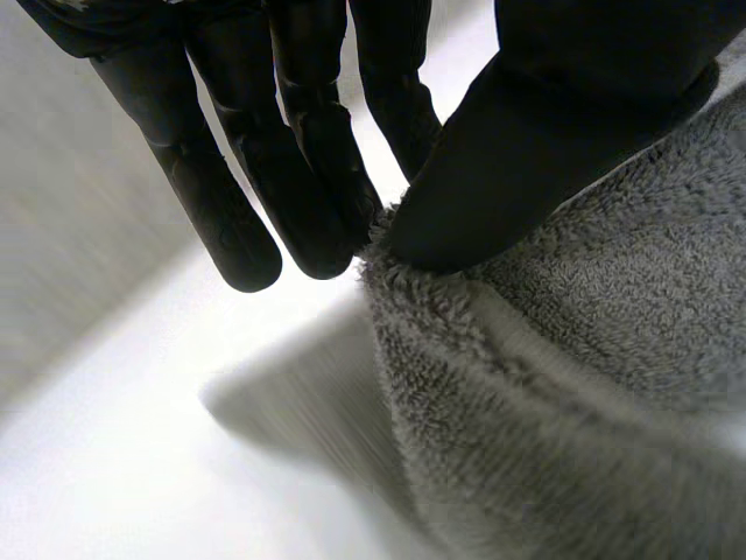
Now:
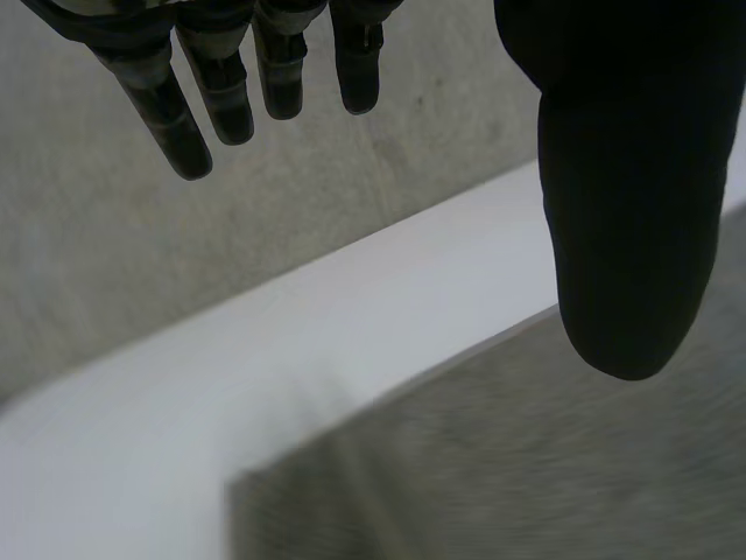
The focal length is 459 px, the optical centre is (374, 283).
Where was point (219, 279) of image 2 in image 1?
[128, 234]
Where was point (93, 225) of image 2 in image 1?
out of view
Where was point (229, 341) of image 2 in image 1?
[155, 298]
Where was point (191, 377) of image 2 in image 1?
[127, 345]
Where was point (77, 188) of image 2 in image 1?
out of view
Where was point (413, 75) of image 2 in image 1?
out of view
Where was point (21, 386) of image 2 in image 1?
out of view
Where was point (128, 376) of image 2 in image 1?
[66, 360]
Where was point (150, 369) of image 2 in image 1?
[86, 347]
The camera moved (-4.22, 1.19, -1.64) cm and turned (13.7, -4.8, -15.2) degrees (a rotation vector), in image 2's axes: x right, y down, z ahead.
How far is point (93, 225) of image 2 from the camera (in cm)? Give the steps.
Same point in image 1: out of view, so can't triangulate
Depth by eye ≈ 54.8 cm
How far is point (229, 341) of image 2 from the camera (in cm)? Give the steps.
Same point in image 1: (155, 298)
Lens distortion: small
Without the rotation = (155, 298) rotated by (-13.7, 4.8, 15.2) degrees = (185, 354)
Shift in x = 185 - 229 = -44 px
Pixels from centre = 185 - 374 = -189 px
Depth = (focal length · move right - pixels from centre · move ahead) / shift = (459 · (-4.22) - (-189) · (-1.64)) / (-44) = (-1936.98 - 309.96) / (-44) = -2246.94 / (-44) = 51.1 cm
